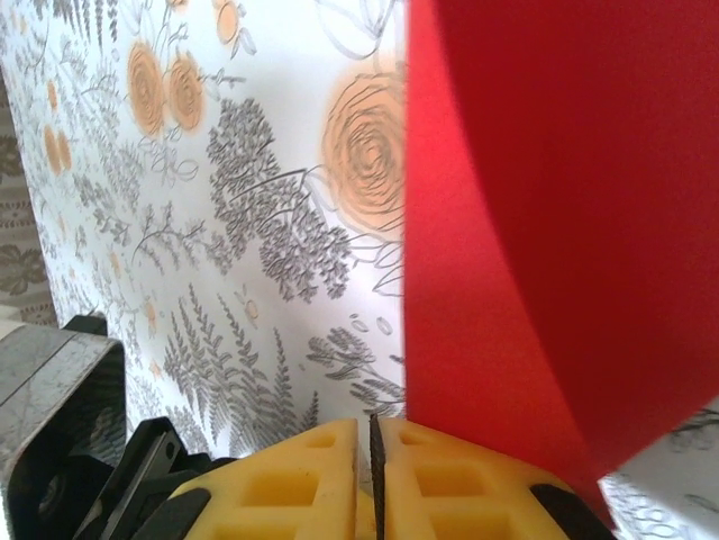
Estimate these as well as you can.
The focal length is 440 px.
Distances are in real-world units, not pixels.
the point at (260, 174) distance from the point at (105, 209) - 7.6in
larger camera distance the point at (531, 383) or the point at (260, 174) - The point at (260, 174)
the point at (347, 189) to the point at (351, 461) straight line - 2.9in
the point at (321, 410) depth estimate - 6.2in
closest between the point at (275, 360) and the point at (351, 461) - The point at (351, 461)
